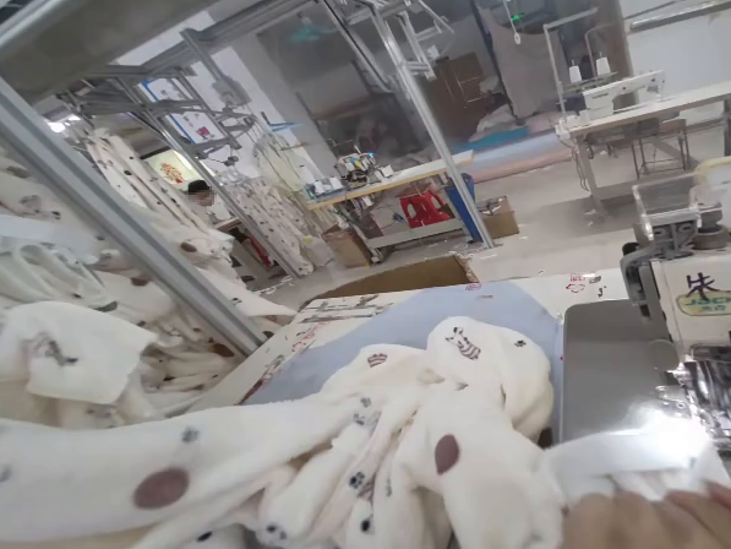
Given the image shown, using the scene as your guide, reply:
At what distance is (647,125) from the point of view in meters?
1.861

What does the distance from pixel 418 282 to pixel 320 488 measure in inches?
35.77

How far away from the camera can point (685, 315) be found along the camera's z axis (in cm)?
19.1

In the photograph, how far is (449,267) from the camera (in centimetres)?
124.4

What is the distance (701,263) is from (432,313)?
1.716 feet

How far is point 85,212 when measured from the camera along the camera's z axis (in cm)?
70.7

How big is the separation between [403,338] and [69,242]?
1.436 ft

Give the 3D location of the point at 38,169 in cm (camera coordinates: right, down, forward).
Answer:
(-47.2, -21.2, 67.2)

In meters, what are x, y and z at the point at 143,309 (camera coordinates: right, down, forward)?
(-0.379, 0.077, 0.794)

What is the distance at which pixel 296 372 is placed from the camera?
0.696m

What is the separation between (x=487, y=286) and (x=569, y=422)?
1.455ft

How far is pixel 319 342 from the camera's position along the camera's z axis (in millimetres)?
756

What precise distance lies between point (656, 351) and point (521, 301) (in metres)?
0.400

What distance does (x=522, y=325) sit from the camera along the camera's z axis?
52.3 centimetres

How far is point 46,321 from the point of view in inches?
16.29

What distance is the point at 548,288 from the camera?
1.997 feet

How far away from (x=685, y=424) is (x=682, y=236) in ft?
0.569

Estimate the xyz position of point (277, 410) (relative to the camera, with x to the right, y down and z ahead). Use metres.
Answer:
(-0.075, 0.165, 0.397)
